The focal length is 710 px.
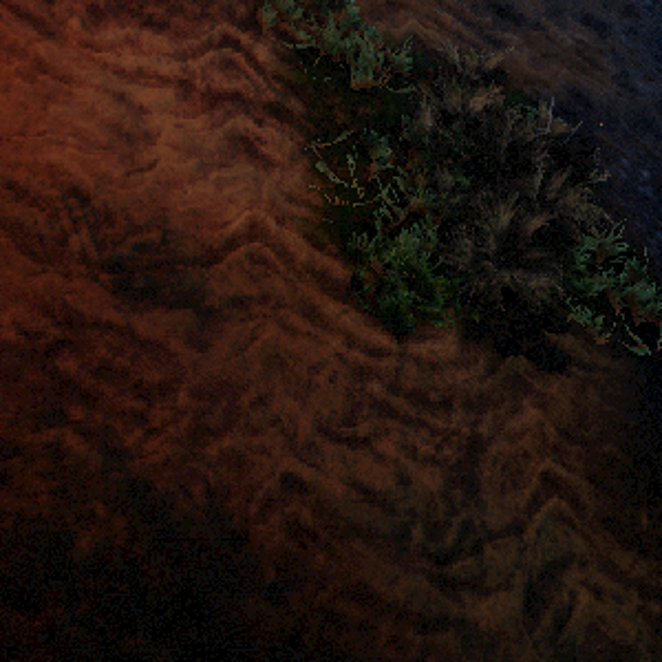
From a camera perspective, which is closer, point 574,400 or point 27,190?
point 27,190

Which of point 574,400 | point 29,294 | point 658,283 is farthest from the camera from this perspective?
point 658,283

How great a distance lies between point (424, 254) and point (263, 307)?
103 cm

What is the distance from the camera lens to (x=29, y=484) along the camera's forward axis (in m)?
2.63

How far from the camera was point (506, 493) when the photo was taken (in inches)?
134

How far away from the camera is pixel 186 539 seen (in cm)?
271

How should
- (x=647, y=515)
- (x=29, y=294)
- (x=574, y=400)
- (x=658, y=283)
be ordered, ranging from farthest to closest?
1. (x=658, y=283)
2. (x=574, y=400)
3. (x=647, y=515)
4. (x=29, y=294)

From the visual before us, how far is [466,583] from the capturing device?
305cm

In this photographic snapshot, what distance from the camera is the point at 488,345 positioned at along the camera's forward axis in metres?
3.95

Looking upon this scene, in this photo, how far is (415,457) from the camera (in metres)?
3.35

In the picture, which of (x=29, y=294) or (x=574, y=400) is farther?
(x=574, y=400)

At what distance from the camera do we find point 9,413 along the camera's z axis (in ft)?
9.06

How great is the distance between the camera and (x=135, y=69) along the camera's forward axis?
4.09 m

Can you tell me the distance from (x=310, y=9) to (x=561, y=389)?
292 centimetres

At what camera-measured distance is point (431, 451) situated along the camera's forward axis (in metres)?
3.40

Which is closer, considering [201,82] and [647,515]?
[647,515]

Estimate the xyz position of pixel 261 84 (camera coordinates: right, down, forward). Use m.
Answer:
(-0.37, -1.36, 4.42)

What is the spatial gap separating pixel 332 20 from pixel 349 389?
265 cm

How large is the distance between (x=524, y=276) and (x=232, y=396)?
1.81 metres

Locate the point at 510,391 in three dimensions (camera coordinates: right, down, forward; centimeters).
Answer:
(99, 35, 381)

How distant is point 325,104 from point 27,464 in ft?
9.34

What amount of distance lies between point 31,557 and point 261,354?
1319 millimetres

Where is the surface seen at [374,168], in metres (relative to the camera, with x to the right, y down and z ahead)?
(0.27, -0.91, 4.39)
